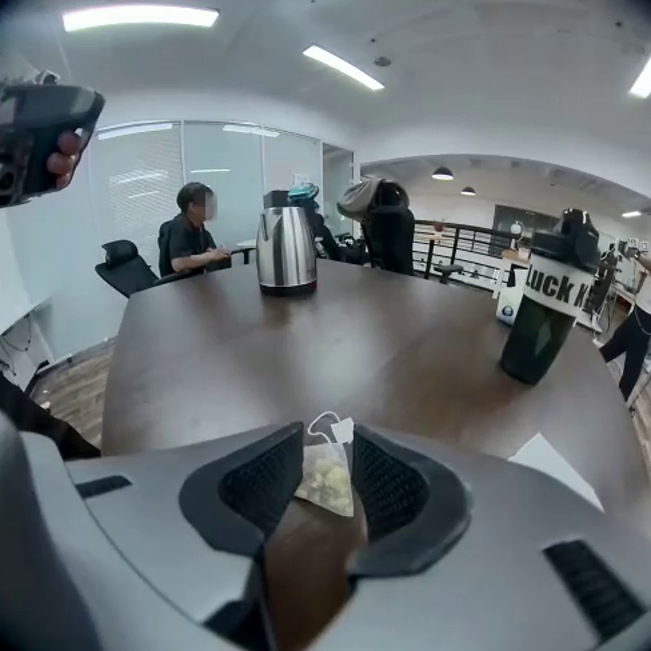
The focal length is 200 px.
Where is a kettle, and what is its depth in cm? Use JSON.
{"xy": [284, 238], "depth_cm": 42.7}
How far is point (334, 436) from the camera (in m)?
0.17
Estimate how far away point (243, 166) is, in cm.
217.0
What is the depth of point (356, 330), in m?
0.34
